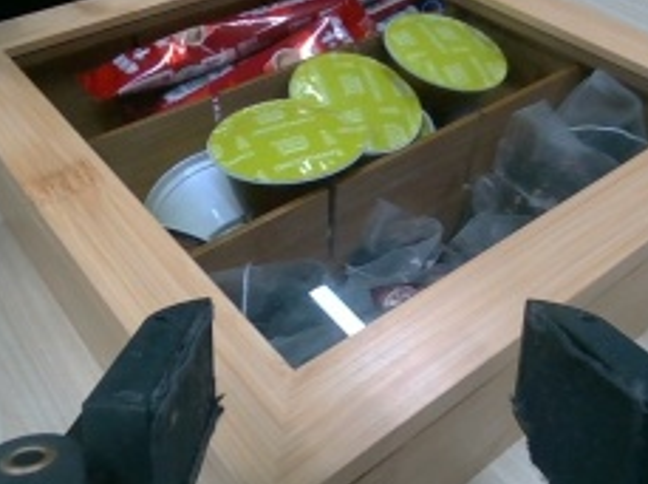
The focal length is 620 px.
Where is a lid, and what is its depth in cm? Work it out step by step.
Position in the image: (440, 49)
Edges: (385, 32), (506, 72)
Size in the image = sqrt((506 - 385)**2 + (72 - 32)**2) = 127 px
Physical size ~ 5.3 cm
Distance = focal length * physical size / size in the image = 620 * 5.3 / 127 = 25.9 cm
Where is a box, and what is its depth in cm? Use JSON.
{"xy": [357, 434], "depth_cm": 12.3}
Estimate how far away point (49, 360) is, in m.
0.241
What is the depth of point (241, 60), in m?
0.256
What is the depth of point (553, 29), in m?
0.247
